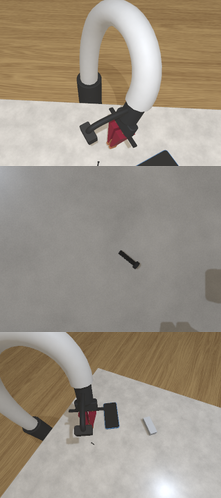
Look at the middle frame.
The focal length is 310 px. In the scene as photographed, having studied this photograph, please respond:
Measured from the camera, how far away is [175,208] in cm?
24.5

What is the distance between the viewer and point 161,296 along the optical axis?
25.1cm

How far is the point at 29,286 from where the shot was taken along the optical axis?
9.64 inches

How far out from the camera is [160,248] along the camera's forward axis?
247 mm

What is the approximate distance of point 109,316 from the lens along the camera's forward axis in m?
0.250

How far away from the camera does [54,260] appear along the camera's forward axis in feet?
0.800

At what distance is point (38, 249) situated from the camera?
24.2 cm

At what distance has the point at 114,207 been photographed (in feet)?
0.795

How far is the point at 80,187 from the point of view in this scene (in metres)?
0.240
